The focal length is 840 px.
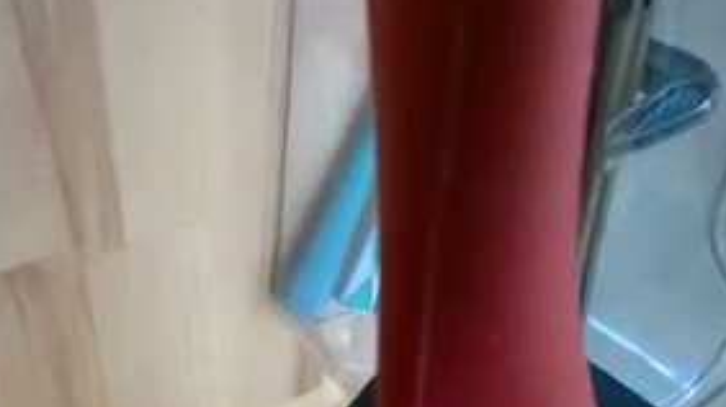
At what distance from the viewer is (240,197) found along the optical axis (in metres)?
0.28

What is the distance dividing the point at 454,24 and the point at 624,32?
0.33 metres

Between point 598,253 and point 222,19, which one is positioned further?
point 598,253

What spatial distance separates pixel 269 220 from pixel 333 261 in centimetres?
3.2

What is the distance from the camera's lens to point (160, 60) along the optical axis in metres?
0.24

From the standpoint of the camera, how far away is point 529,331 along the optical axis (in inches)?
2.44

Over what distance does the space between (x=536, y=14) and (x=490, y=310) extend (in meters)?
0.02

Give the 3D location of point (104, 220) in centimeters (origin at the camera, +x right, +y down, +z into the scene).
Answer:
(-7.4, 0.5, 24.9)

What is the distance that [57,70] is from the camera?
0.726 feet

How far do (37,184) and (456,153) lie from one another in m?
0.20

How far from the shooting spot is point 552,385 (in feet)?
0.21

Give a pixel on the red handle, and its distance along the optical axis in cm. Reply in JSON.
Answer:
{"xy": [487, 243], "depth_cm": 6.0}

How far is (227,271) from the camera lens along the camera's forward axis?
28.8cm

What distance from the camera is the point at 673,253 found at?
2.60 m

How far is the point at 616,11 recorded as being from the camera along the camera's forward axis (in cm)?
35.6

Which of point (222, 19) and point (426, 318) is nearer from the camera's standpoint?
point (426, 318)

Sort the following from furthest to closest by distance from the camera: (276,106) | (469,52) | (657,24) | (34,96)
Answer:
(657,24) > (276,106) > (34,96) > (469,52)

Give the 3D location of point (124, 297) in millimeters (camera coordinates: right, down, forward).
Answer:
(-73, 29, 264)
